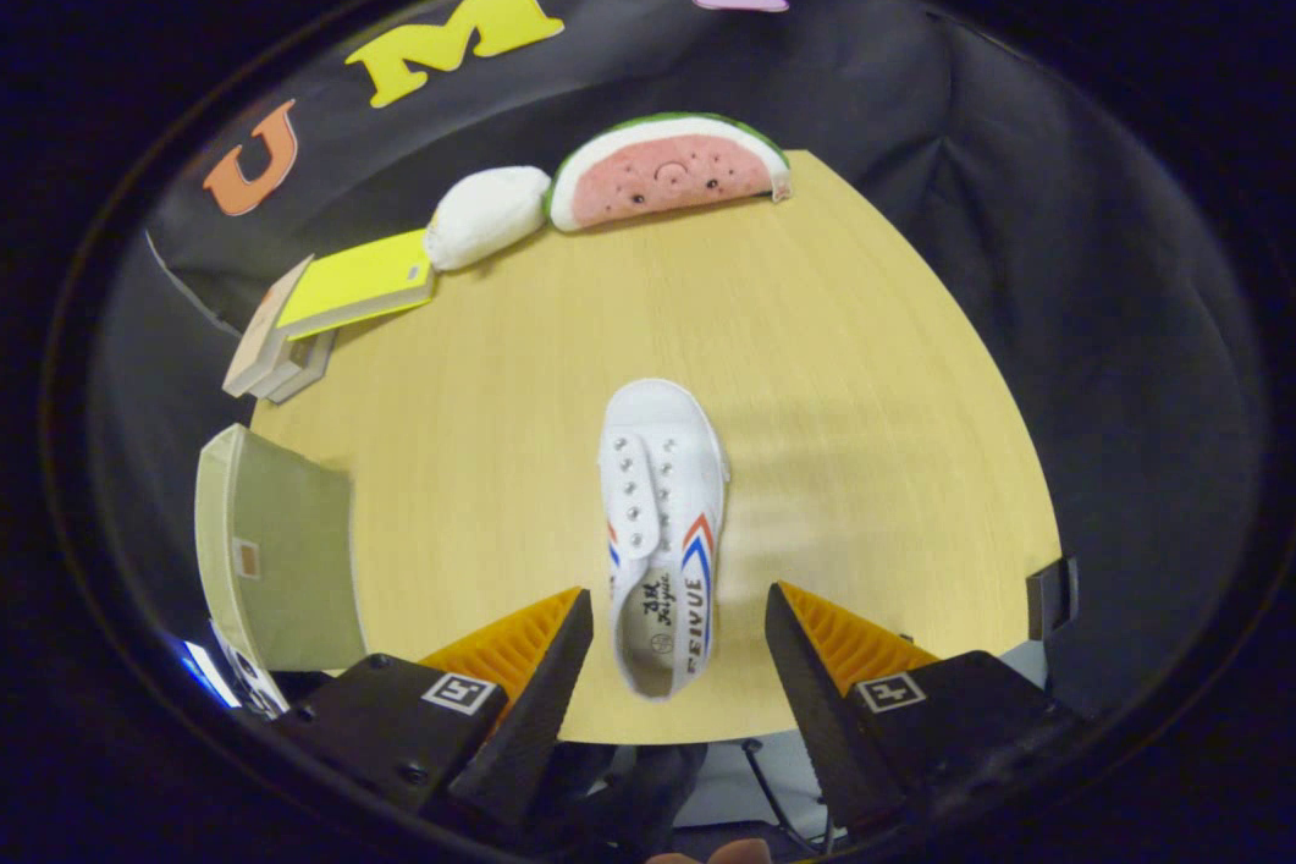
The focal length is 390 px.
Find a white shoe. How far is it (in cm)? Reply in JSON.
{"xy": [662, 522], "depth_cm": 21.2}
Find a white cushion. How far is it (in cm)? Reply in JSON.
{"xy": [486, 216], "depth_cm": 34.0}
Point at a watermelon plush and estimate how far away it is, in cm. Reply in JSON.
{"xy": [672, 170], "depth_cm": 31.6}
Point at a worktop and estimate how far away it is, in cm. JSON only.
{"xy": [867, 388], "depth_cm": 24.7}
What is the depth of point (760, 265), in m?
0.313
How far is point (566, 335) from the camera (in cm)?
32.1
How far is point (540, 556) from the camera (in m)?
0.243
